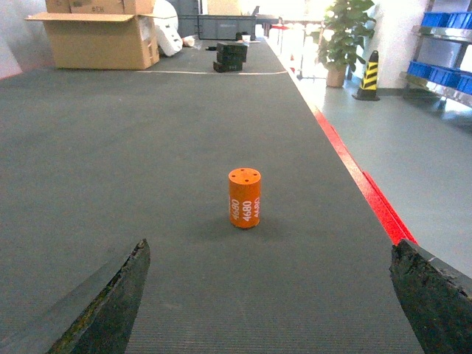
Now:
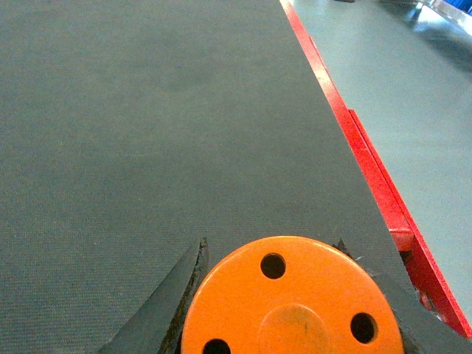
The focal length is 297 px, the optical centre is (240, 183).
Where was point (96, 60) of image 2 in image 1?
[177, 148]
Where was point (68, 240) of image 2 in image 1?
[168, 247]
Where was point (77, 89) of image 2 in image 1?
[166, 165]
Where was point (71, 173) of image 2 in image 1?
[167, 212]
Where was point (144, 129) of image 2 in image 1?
[212, 187]
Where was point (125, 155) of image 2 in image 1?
[200, 202]
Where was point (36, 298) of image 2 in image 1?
[152, 276]
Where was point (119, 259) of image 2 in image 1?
[201, 258]
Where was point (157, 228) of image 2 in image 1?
[224, 241]
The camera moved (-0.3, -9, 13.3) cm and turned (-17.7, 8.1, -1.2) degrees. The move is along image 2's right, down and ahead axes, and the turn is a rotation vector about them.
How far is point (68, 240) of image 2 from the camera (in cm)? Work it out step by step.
Match in image 1: (168, 247)
Lens distortion: small
With the camera's turn undone = (168, 247) rotated by (17.7, -8.1, 1.2) degrees = (123, 153)
Shift in y = 153 - 240 = -87 px
Pixels from centre = 153 - 183 = -30 px
Depth = (focal length × move down - pixels from centre × move ahead) / shift = (297 × (-9) - (-30) × 13.3) / (-87) = (-2673 - (-399)) / (-87) = -2274 / (-87) = 26.1 cm
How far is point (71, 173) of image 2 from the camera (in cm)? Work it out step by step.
Match in image 1: (167, 212)
Lens distortion: small
With the camera's turn undone = (167, 212) rotated by (17.7, -8.1, 1.2) degrees = (119, 116)
Shift in y = 116 - 173 = -57 px
Pixels from centre = 116 - 183 = -67 px
Depth = (focal length × move down - pixels from centre × move ahead) / shift = (297 × (-9) - (-67) × 13.3) / (-57) = (-2673 - (-891.1)) / (-57) = -1781.9 / (-57) = 31.3 cm
